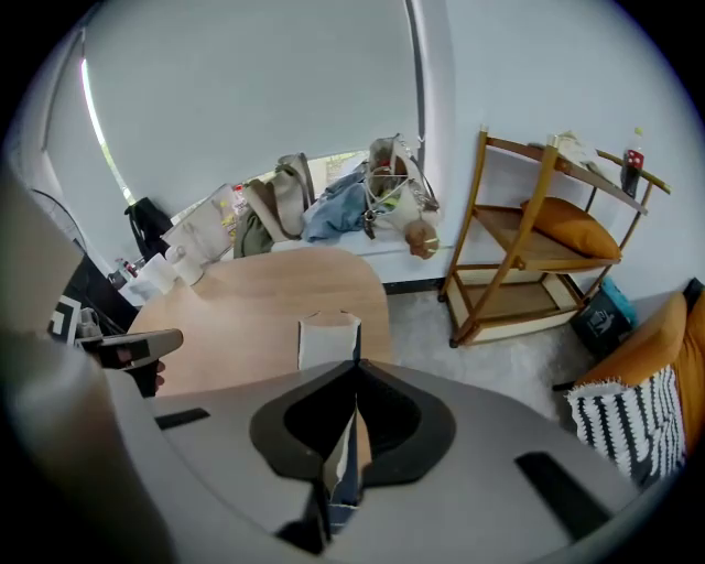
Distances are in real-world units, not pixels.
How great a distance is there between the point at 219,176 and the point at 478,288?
1327 millimetres

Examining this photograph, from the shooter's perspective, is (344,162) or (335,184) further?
(344,162)

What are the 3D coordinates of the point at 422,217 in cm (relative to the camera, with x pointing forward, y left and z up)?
(41.8, -18.1, 17.6)

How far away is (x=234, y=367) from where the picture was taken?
0.23 metres

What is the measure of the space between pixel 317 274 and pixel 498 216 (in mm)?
569

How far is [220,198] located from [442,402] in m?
0.90

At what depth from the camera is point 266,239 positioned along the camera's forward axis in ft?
1.88

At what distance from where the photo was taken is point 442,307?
73.6 cm

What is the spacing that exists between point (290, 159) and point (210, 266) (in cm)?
46.9

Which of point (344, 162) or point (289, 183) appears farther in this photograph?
point (344, 162)

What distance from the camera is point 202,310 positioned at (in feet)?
1.10

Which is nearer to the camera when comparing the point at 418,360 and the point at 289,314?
the point at 289,314

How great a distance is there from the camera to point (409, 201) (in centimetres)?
38.9

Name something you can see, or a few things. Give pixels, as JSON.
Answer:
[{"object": "orange cushion", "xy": [561, 232]}]

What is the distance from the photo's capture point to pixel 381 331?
0.24 metres

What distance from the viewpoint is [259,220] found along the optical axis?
20.86 inches

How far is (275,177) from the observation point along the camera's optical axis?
1.485 feet

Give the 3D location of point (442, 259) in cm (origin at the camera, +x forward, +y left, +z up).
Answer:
(65.2, -36.4, 9.6)
